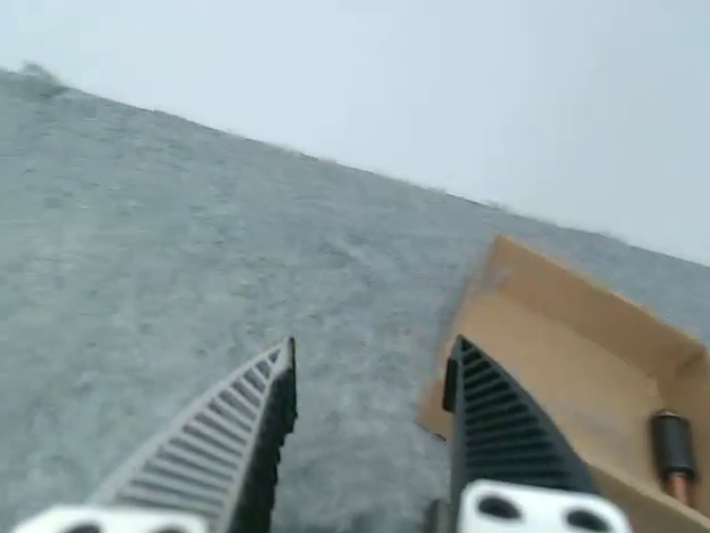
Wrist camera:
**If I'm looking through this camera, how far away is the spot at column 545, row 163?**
479 mm

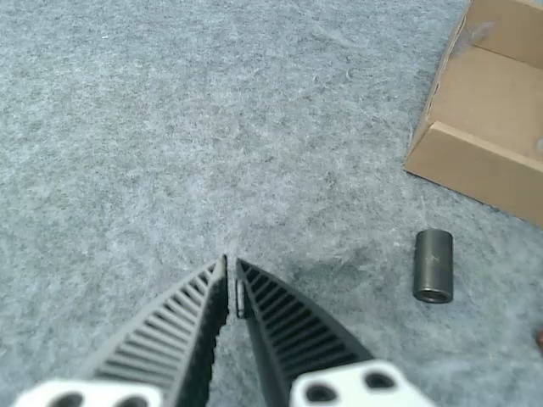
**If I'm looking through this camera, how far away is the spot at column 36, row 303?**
187 mm

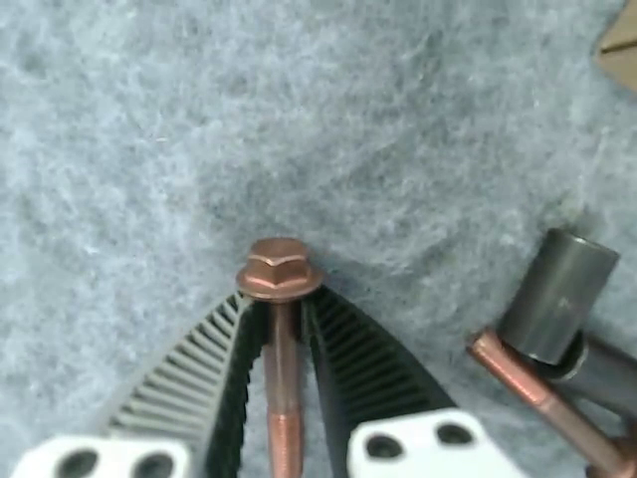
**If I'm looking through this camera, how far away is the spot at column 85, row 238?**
118 mm

